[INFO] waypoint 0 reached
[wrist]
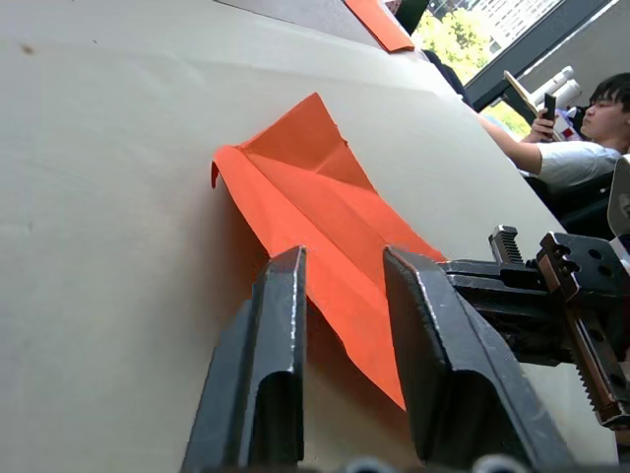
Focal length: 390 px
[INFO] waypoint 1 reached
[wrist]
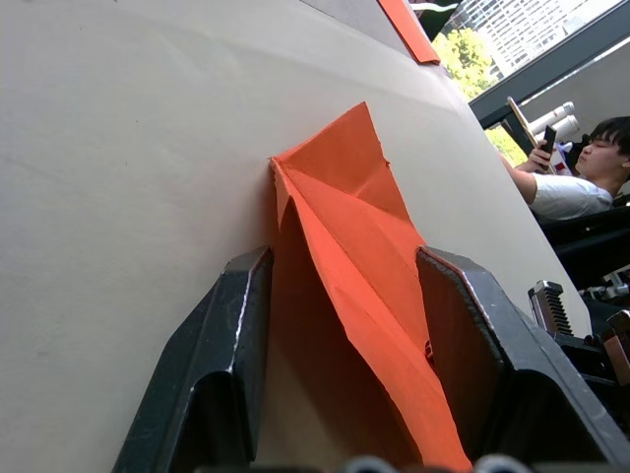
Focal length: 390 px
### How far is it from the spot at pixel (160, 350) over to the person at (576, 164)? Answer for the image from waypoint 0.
approx. 109.4 cm

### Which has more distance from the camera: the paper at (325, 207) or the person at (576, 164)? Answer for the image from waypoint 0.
the person

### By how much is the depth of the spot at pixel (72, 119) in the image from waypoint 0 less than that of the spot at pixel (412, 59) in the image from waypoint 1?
29.0 cm

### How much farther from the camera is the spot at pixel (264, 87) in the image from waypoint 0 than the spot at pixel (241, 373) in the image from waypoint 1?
17.5 cm

